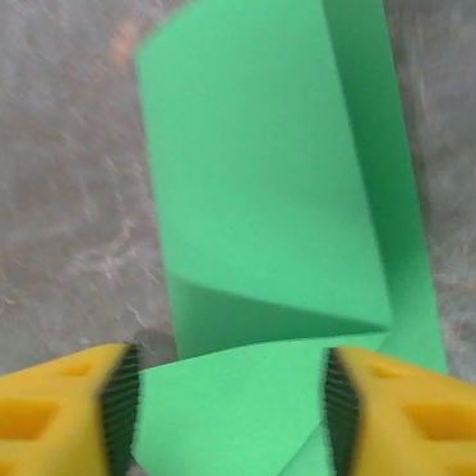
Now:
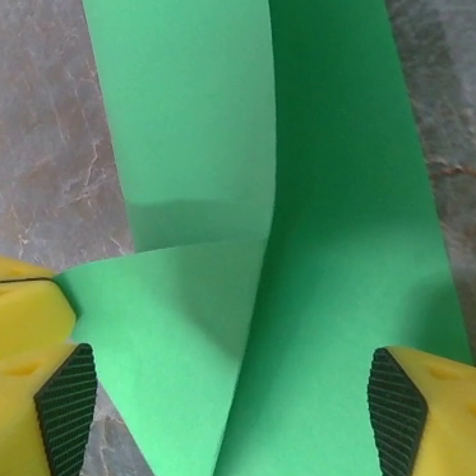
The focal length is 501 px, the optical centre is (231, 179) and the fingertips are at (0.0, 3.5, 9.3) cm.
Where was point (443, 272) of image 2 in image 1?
[438, 351]
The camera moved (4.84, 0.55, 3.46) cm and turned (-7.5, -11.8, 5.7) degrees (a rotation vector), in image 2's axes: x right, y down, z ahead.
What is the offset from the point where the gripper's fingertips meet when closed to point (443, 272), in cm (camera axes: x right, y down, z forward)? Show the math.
In image 1: (438, 351)
Lens distortion: small
With the camera's turn undone = (438, 351) rotated by (7.5, 11.8, -5.7) degrees = (577, 268)
Shift in x = 577 − 443 = 134 px
Pixels from centre = 577 − 231 = 346 px
Depth = (focal length × move right − pixels from centre × move ahead) / shift = (501 × 4.84 − 346 × 3.46) / 134 = (2424.84 − 1197.16) / 134 = 1227.68 / 134 = 9.2 cm
Right of the camera = (x − centre x) × depth / focal length = (443 − 231) × 9.2 / 501 = 3.9 cm
Down from the camera = (y − centre y) × depth / focal length = (272 − 179) × 9.2 / 501 = 1.7 cm
From the fingertips = (right, down, depth) − fingertips = (3.9, 1.7, 9.2) − (0.0, 3.5, 9.3) = (3.9, -1.8, -0.1) cm
Between the fingers? maybe
